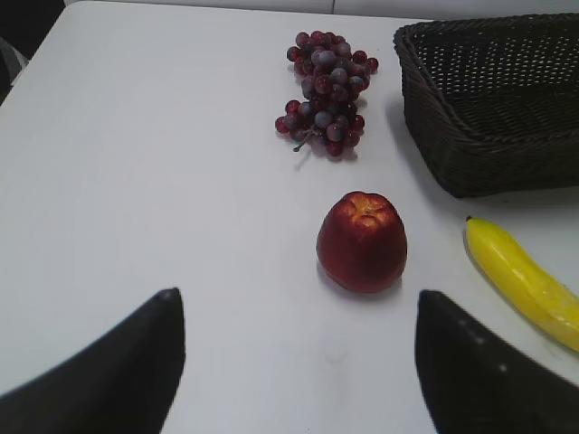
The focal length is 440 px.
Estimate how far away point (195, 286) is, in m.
0.38
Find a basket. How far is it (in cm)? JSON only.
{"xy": [488, 100], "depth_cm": 54.3}
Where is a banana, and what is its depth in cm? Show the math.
Pixel: (525, 279)
Opposite edges: (508, 301), (540, 267)
Size in the image = √((540 − 508)² + (301 − 267)²) = 47 px
Real size ≈ 3.8 cm
Distance = focal length × real size / size in the image = 440 × 3.8 / 47 = 35.6 cm
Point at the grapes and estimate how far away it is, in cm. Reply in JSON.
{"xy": [327, 90], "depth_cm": 46.7}
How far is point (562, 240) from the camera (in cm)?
44.2
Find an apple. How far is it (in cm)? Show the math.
Pixel: (362, 242)
Opposite edges: (356, 292), (368, 194)
Size in the image = √((368 − 356)² + (292 − 194)²) = 99 px
Real size ≈ 8.1 cm
Distance = focal length × real size / size in the image = 440 × 8.1 / 99 = 36.0 cm
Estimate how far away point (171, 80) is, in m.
0.55
